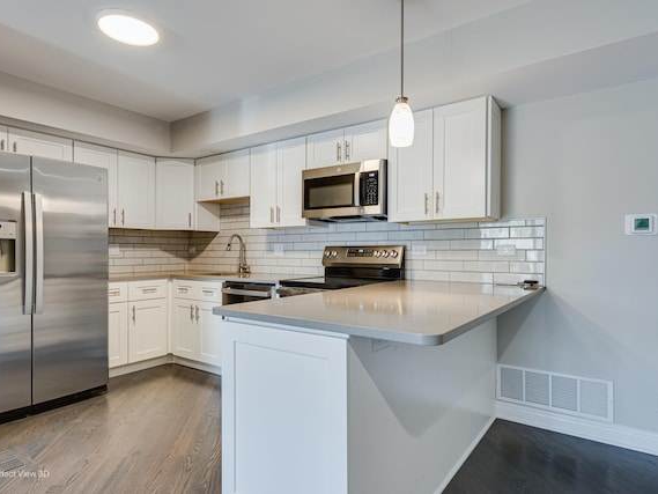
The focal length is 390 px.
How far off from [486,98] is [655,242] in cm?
127

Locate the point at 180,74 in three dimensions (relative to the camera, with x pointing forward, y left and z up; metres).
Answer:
(2.86, 1.06, 1.23)

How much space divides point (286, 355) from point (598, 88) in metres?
2.39

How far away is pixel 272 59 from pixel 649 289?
2.70 m

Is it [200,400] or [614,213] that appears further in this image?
[200,400]

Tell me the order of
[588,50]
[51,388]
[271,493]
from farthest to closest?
[51,388]
[588,50]
[271,493]

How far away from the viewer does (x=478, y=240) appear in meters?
2.75

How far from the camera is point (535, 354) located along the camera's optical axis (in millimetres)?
2561

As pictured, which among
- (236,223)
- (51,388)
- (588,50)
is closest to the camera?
(588,50)

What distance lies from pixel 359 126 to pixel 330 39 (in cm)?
73

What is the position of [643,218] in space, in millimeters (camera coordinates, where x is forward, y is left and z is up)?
(2198, -1798, 165)

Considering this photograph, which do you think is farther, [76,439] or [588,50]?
[76,439]

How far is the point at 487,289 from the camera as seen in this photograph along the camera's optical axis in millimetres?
2323

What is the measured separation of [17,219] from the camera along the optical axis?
269 cm

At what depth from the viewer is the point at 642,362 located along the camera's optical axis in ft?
7.27

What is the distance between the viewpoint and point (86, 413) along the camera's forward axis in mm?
2779

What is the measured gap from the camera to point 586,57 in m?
1.93

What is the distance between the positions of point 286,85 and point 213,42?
71cm

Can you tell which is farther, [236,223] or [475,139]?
[236,223]

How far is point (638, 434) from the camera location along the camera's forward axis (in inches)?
87.2

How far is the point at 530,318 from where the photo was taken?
258cm

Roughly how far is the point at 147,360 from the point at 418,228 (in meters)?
2.78

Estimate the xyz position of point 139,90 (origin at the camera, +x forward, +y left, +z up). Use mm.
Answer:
(3152, 1488, 1228)
